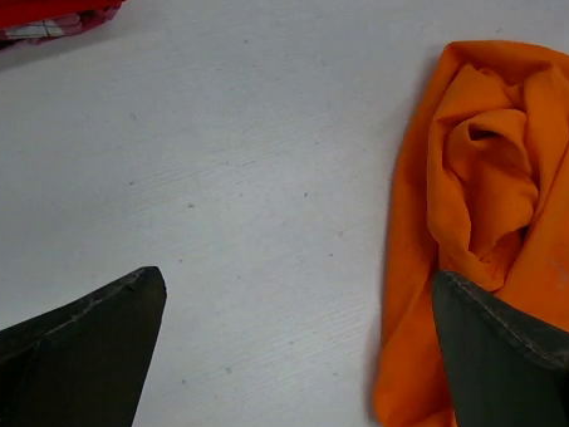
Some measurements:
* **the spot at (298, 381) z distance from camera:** 0.40 m.
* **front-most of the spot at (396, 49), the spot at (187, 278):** The spot at (187, 278).
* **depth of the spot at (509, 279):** 0.38 m.
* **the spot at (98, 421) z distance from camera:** 0.11 m.
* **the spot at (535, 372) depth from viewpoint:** 0.08 m.
